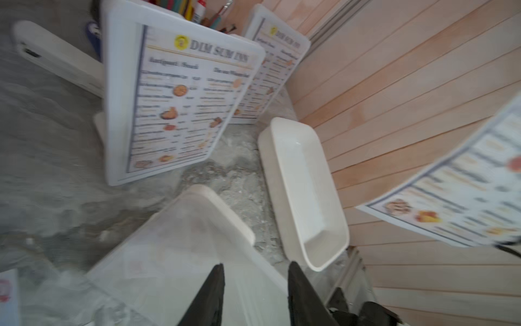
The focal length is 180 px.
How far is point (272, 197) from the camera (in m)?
0.448
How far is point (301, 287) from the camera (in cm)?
7.4
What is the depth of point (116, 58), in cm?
13.7
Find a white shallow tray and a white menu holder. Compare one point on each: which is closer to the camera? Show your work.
White shallow tray: pixel (312, 224), depth ≈ 54.1 cm
White menu holder: pixel (181, 70), depth ≈ 17.7 cm
Comparison: 17.7 < 54.1
Closer to the camera: white menu holder
